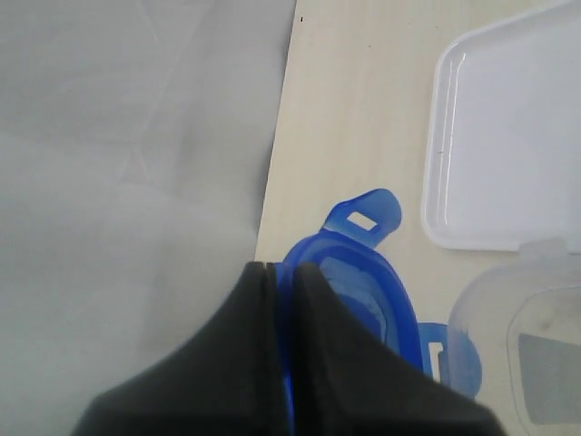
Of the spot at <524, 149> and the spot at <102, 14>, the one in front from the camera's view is the spot at <524, 149>.
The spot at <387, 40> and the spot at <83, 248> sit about fifteen inches from each other.
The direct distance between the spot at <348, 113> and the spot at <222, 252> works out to nine inches.
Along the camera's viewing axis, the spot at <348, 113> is twenty inches out.
